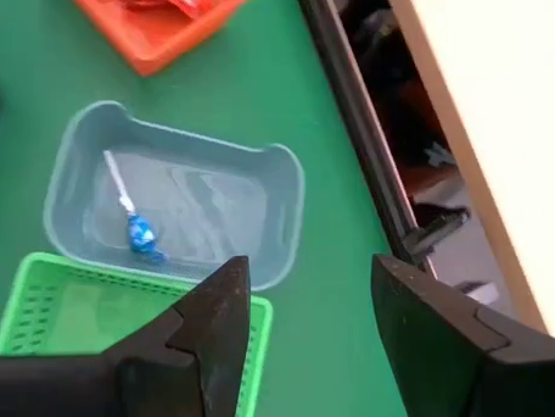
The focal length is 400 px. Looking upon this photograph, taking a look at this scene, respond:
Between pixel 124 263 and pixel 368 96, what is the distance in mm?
255

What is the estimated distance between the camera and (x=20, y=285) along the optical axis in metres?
0.22

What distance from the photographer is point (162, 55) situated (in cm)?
27.5

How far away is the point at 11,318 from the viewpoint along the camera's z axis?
214 mm

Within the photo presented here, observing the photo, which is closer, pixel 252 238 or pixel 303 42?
pixel 252 238

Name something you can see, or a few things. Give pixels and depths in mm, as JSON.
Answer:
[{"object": "light-blue bin", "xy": [175, 193], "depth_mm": 307}]

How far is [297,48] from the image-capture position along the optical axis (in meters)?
0.37

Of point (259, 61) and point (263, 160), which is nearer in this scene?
point (263, 160)

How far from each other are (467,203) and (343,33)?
20.5 centimetres

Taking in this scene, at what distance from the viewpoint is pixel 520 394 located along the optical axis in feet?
0.18

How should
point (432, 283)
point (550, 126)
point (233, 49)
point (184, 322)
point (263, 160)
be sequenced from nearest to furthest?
1. point (184, 322)
2. point (432, 283)
3. point (263, 160)
4. point (233, 49)
5. point (550, 126)

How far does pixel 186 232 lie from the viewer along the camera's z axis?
0.30 meters

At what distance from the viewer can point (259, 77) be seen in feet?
1.15

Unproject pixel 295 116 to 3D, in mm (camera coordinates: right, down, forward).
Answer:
(15, -82, 355)

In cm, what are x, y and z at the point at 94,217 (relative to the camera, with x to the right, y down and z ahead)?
(-13.2, 0.7, 28.4)

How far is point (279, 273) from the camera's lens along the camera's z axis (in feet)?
0.86

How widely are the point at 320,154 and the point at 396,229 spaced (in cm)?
9.4

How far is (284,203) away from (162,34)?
17.6 cm
